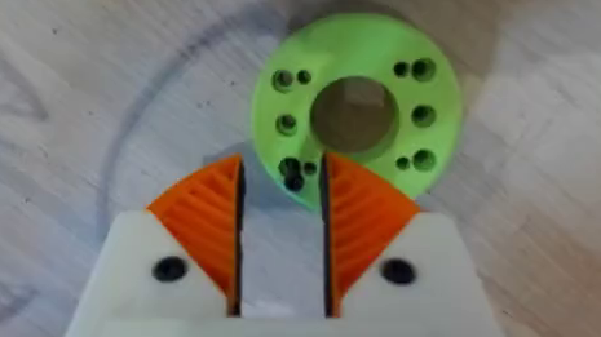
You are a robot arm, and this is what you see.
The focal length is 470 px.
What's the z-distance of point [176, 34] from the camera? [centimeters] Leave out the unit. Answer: 21.3
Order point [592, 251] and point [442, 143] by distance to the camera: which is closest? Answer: point [442, 143]
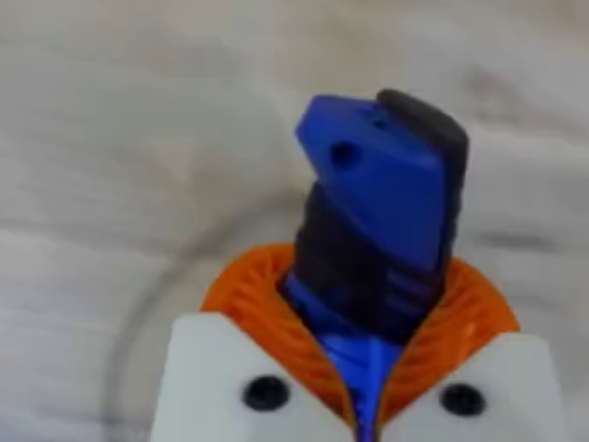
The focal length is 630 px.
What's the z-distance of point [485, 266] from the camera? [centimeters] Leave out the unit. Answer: 33.3
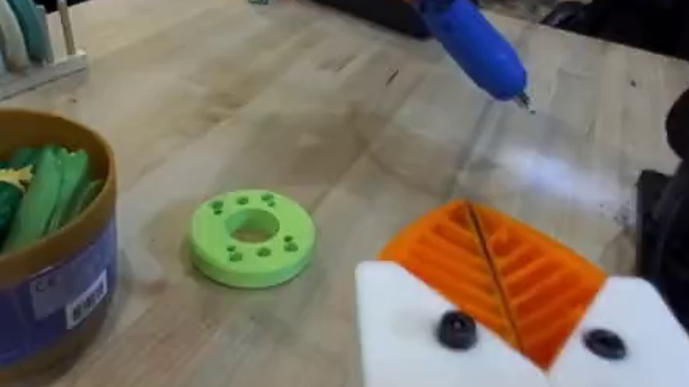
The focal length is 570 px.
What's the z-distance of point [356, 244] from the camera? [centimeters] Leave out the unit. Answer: 42.7
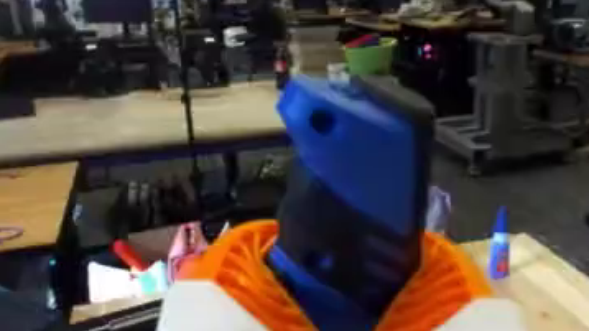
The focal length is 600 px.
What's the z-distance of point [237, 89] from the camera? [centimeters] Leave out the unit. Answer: 286.1
